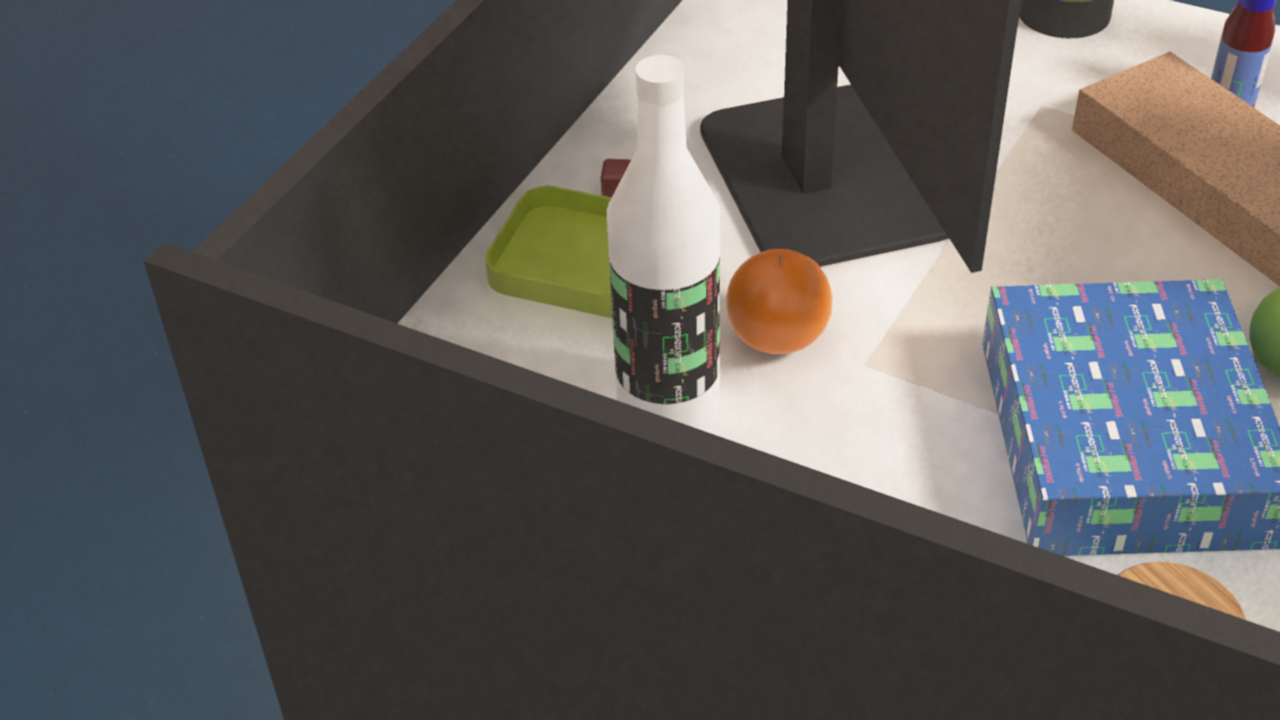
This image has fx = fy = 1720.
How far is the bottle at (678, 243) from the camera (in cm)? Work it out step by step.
Physical span: about 7.4 cm
Edges: (608, 243), (719, 243)
Span in pixels = 719 - 608 = 111 px
Depth = focal length * physical span / span in pixels = 1720 * 7.4 / 111 = 114.7 cm
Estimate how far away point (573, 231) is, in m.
1.42
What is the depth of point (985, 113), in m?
1.10
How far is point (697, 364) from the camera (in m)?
1.21
